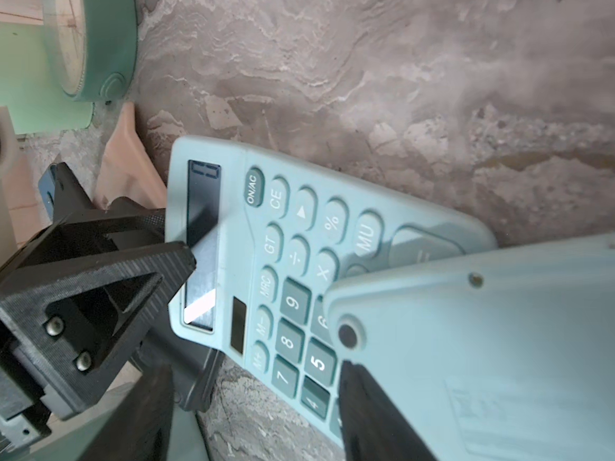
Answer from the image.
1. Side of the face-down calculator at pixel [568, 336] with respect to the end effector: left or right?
right
